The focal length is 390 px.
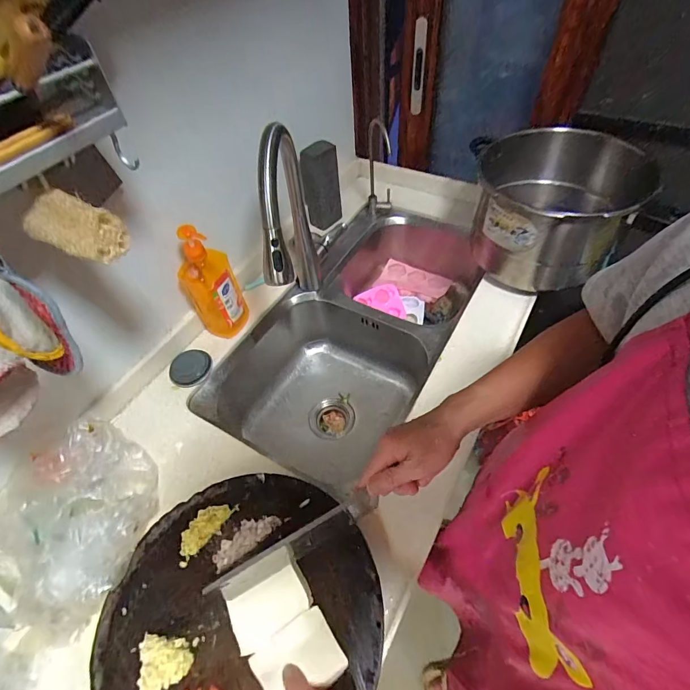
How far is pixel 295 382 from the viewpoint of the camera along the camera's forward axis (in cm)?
102.5

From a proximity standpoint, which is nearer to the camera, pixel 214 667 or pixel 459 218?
pixel 214 667

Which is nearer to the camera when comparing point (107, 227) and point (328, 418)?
point (107, 227)

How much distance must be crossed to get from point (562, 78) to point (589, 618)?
3.068 feet

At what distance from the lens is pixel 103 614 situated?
1.707ft

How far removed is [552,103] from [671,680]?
96.5cm

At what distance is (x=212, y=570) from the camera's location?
0.536 m

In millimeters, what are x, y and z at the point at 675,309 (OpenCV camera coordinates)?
(208, -22, 244)

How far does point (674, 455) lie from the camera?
19.5 cm

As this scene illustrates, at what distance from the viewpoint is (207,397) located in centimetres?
79.9

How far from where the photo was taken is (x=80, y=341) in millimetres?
680

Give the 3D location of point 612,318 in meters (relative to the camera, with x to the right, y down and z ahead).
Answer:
(0.255, -0.026, 0.371)

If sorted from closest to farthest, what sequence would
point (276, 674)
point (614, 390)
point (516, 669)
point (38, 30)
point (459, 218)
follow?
point (614, 390)
point (38, 30)
point (516, 669)
point (276, 674)
point (459, 218)

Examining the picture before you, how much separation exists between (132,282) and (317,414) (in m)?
0.504

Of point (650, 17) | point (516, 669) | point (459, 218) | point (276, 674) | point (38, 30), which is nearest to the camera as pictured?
point (38, 30)

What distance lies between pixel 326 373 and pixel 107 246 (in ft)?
2.202

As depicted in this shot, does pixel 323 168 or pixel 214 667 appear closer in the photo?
pixel 214 667

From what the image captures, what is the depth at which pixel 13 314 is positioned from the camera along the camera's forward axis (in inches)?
15.33

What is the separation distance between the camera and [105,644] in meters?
0.496

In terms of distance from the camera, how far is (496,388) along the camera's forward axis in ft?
1.417

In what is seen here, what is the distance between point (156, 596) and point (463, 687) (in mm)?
435

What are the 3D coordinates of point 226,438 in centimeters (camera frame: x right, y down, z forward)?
(-21.5, 16.9, 70.3)

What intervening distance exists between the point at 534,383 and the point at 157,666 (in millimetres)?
558
